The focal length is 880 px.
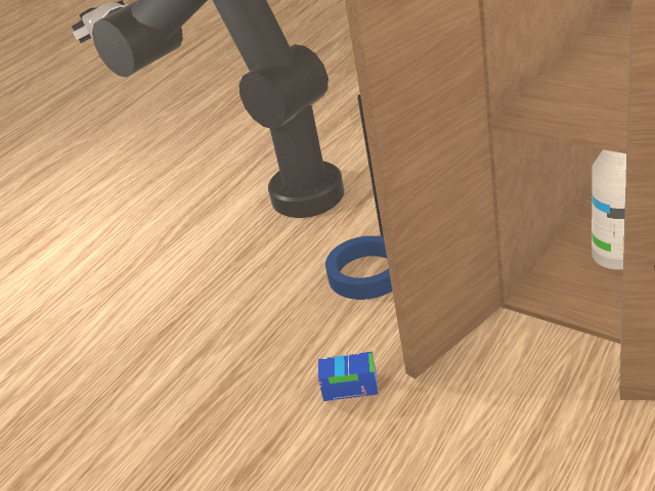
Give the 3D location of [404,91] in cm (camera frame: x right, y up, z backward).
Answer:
(7.0, 13.9, -79.2)

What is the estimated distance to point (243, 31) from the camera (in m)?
1.146

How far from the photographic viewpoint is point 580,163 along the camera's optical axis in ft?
3.671

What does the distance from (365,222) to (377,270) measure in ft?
0.374

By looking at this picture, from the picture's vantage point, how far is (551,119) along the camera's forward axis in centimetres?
87.9

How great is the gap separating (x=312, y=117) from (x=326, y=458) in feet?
1.677

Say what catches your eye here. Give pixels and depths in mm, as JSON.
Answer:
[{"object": "box", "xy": [347, 376], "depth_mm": 941}]

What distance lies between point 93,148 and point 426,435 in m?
0.917

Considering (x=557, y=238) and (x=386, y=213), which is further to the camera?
(x=557, y=238)

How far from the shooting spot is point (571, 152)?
1.085 meters

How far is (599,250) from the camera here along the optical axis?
1046 mm

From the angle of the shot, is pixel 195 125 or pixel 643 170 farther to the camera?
pixel 195 125

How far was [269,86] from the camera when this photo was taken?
3.765 ft

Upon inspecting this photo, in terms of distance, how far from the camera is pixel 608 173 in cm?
98.0

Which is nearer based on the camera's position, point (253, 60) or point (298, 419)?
point (298, 419)

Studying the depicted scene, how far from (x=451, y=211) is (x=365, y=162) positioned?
0.475 metres

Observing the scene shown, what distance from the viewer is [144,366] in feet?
3.480

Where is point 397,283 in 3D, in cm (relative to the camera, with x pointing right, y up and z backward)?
(7.1, -3.9, -88.9)
